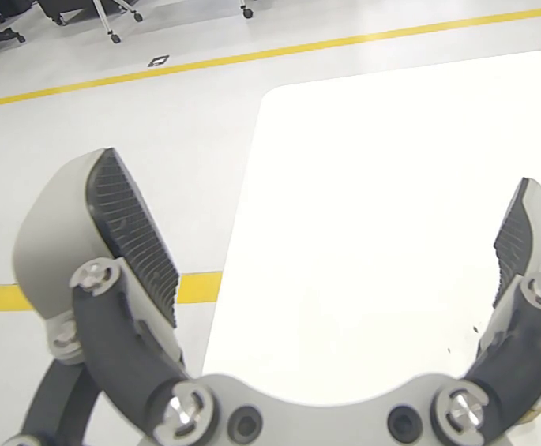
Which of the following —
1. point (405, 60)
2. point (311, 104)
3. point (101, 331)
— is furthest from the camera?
point (405, 60)

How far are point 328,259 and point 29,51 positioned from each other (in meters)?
3.751

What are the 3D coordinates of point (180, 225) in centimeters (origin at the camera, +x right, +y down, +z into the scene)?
(-32.7, 0.5, 147.4)

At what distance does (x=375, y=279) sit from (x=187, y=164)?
1475mm

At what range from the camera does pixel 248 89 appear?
193.2cm

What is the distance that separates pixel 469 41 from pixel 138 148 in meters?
1.734

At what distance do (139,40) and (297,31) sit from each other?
1219 mm

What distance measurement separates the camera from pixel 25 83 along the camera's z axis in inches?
108.19

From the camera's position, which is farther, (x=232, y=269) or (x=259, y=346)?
(x=232, y=269)

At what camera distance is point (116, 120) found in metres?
2.078

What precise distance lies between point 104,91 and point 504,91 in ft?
7.934

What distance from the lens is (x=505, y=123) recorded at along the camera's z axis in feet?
1.175

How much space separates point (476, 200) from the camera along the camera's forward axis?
0.319 metres

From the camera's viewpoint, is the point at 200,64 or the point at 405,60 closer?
the point at 405,60

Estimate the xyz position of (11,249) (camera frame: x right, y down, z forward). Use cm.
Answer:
(-101.6, 10.0, 165.8)

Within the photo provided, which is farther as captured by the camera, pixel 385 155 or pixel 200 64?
pixel 200 64

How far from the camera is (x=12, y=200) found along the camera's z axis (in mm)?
1872

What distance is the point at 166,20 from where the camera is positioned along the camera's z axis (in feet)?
9.362

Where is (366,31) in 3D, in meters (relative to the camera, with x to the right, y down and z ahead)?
(0.546, -1.109, 2.007)

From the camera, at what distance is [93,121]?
214.3 centimetres

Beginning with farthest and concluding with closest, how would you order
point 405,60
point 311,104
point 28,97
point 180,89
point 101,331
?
1. point 28,97
2. point 180,89
3. point 405,60
4. point 311,104
5. point 101,331

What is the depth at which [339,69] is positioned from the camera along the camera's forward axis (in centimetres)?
183.8

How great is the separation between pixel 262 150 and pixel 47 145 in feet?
6.695
